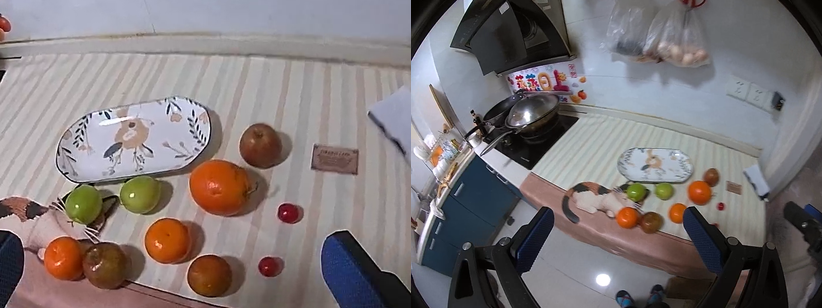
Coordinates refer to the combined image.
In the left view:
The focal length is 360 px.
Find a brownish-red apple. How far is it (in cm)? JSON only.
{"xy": [261, 144], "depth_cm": 49.7}
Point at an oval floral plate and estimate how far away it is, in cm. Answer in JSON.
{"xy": [137, 137], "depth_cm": 62.6}
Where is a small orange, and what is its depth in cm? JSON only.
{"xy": [63, 258], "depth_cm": 46.2}
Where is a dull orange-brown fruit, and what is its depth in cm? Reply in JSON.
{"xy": [208, 275], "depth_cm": 40.0}
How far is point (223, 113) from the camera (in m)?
0.625
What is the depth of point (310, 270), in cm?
41.5
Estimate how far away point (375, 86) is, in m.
0.577
